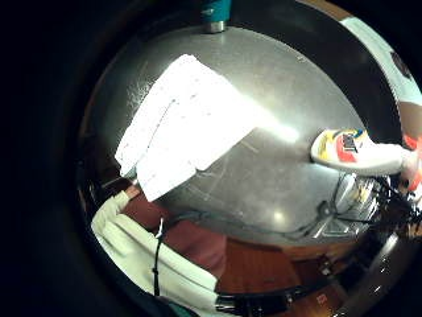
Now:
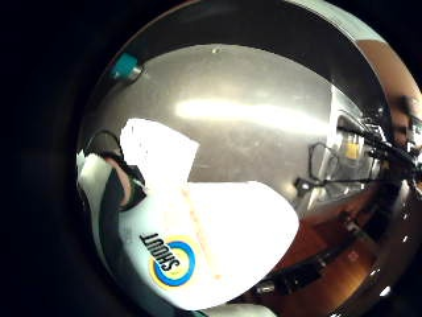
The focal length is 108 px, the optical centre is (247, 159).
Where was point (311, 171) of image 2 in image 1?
[335, 198]
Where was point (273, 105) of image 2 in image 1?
[330, 127]
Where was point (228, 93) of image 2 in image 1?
[303, 98]
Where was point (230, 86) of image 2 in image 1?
[305, 93]
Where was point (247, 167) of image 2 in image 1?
[293, 172]
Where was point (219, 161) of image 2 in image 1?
[271, 154]
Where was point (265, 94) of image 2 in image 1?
[327, 115]
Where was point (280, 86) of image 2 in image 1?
[337, 115]
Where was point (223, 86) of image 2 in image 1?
[300, 90]
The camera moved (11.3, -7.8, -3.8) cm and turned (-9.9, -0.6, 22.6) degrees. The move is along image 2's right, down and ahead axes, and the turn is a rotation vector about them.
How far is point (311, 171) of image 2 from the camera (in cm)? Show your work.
In image 1: (335, 198)
Lens distortion: too large to triangulate
Depth by eye ≈ 32.4 cm
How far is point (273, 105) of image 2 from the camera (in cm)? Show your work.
In image 1: (330, 127)
Lens distortion: too large to triangulate
Depth by eye ≈ 25.4 cm
